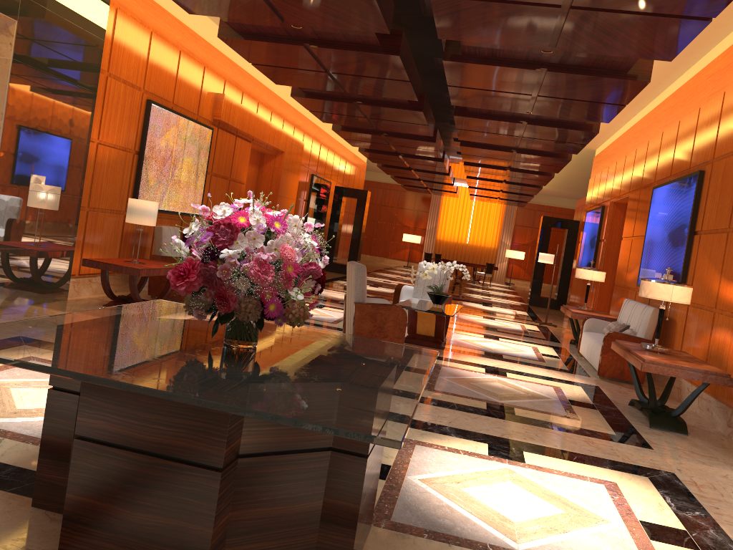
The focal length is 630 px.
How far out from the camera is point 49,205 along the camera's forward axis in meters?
6.71

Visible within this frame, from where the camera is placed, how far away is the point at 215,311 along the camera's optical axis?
99.8 inches

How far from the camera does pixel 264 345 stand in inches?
108

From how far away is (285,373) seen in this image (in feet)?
7.58

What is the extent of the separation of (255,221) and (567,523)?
2.21 meters

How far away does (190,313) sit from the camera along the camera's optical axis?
2550 mm

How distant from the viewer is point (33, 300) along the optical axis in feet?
22.0

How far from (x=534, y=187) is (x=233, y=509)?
16.9 meters

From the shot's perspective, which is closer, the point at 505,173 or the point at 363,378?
the point at 363,378

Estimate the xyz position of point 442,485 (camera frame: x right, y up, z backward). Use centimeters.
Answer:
(41, -128, -345)

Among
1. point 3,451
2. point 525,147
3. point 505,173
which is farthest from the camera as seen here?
point 505,173

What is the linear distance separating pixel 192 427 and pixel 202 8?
5.47 metres

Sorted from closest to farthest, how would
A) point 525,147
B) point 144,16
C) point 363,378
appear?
point 363,378, point 144,16, point 525,147

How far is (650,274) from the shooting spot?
859 cm

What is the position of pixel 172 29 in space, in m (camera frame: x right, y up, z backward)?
(-2.67, 3.03, -8.73)

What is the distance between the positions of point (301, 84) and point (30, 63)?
12.9 feet

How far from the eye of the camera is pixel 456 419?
15.8 feet

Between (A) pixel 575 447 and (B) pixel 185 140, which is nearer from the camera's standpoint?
(A) pixel 575 447

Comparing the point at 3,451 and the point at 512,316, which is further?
the point at 512,316

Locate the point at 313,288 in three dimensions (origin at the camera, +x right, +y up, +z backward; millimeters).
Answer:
(-220, -162, -2619)

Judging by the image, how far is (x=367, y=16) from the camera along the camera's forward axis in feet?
19.4

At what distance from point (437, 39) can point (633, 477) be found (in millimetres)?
6691

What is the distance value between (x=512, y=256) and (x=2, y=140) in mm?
23921
